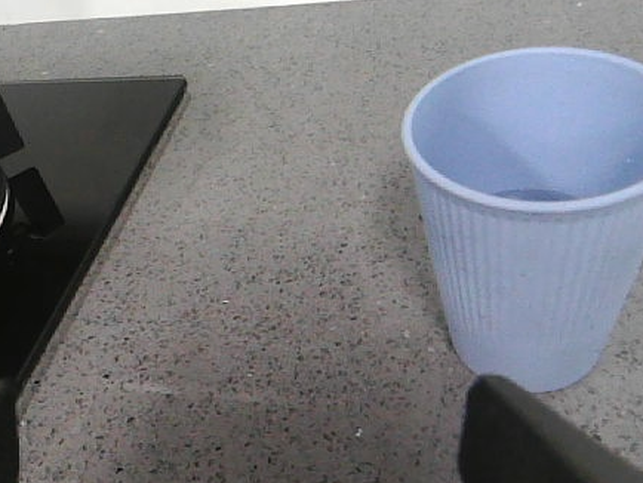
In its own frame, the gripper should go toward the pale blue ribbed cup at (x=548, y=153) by 11.2 centimetres to the right and 0.4 centimetres up.
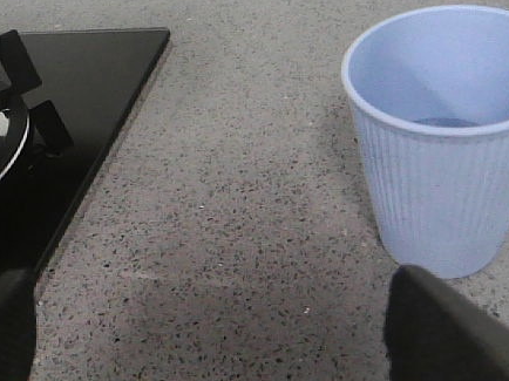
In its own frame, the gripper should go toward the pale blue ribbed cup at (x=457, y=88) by 11.3 centimetres to the right and 0.5 centimetres up.
